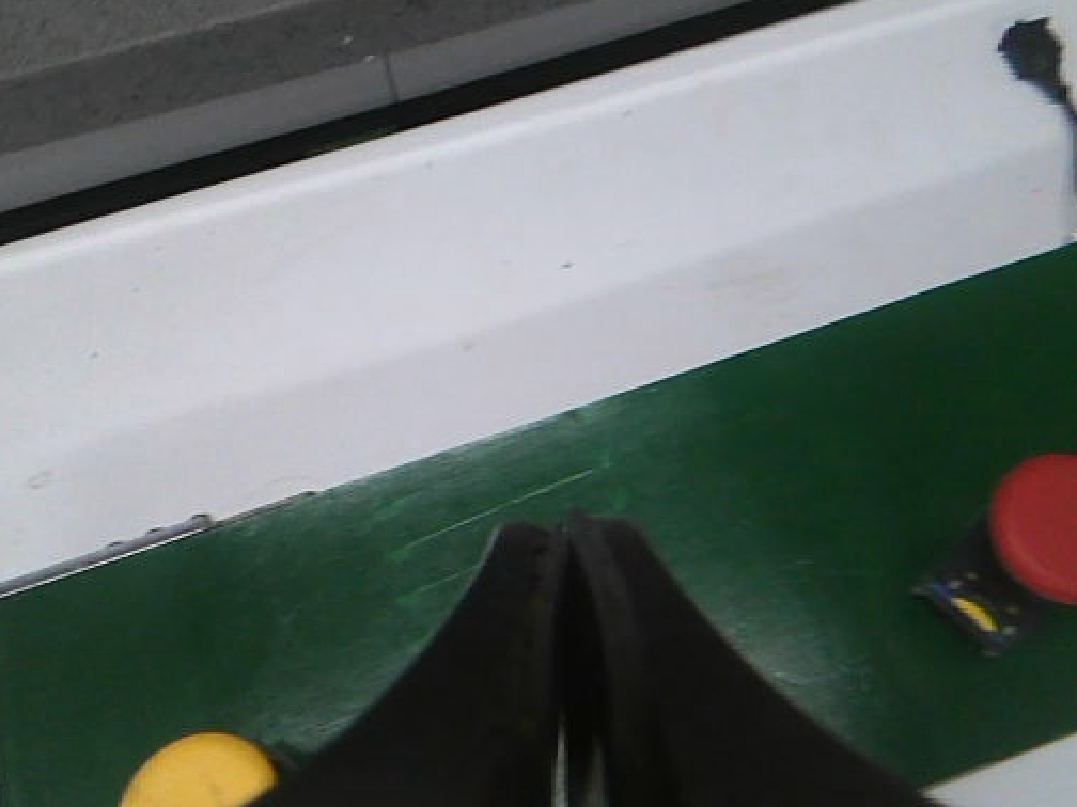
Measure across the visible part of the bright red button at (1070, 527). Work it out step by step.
Real span ≈ 3.9 cm
Edge pixels: (1070, 455), (1070, 603)
Apparent span = 603 − 455 = 148 px
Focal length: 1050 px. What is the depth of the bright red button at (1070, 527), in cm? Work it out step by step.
Distance from the camera = focal length × real span / apparent span = 1050 × 3.9 / 148 = 27.7 cm
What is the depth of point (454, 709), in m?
0.077
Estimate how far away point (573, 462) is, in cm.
34.5
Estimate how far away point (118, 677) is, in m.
0.324
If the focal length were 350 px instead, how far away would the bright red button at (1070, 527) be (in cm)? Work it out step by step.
Distance from the camera = focal length × real span / apparent span = 350 × 3.9 / 148 = 9.2 cm
